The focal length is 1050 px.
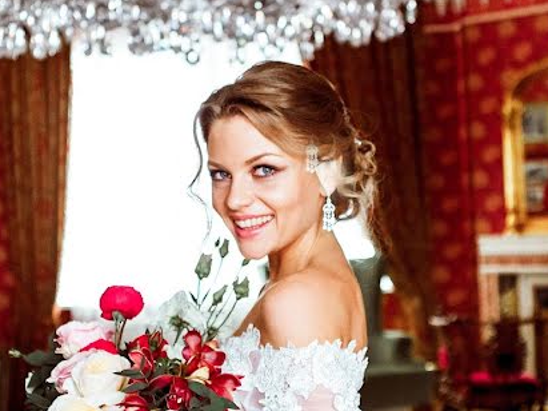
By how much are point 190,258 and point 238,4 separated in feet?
10.3

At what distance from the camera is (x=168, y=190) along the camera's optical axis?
7.54 m

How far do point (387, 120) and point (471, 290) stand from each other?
1371 mm

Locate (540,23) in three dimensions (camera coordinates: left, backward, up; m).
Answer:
(-1.84, -7.34, 1.26)

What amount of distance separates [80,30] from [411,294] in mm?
3623

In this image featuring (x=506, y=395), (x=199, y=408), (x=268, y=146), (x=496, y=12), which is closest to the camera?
(x=199, y=408)

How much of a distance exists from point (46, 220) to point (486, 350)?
129 inches

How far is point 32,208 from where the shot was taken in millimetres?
7663

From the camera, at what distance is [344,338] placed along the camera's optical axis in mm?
1532

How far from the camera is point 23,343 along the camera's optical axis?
7654 mm

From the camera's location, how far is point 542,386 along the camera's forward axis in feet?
20.6

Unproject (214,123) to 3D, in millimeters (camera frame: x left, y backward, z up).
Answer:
(91, -1619, 125)

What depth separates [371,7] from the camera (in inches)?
190

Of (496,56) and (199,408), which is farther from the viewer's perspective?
(496,56)

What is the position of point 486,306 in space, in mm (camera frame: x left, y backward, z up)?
(-1487, -7333, -706)

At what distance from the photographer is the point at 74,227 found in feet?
25.3

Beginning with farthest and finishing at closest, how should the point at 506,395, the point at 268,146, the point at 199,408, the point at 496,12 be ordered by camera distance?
the point at 496,12 > the point at 506,395 > the point at 268,146 > the point at 199,408

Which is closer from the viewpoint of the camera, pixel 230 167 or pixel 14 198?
pixel 230 167

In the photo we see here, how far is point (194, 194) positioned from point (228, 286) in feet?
1.01

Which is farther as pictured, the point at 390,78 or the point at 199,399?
the point at 390,78

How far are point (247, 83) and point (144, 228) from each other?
603cm

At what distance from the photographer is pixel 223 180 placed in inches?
63.7

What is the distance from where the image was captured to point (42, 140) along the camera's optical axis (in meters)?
7.68
